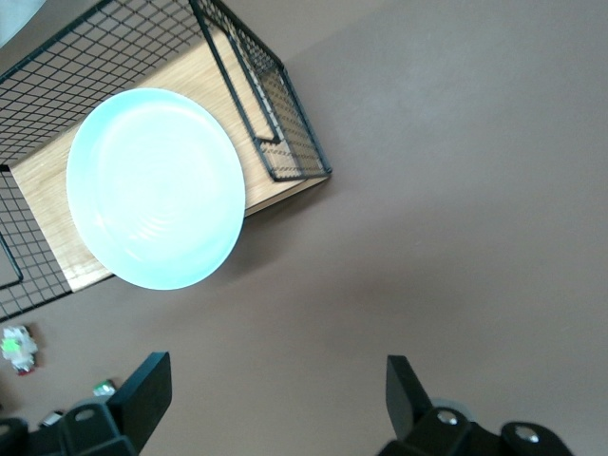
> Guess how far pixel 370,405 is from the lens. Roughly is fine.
20 inches
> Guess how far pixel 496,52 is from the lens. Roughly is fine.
16 inches
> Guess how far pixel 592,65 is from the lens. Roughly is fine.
16 inches
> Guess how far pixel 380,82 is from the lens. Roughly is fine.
18 inches
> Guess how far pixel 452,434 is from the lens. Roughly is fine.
4 inches
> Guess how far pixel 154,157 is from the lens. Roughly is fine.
14 inches
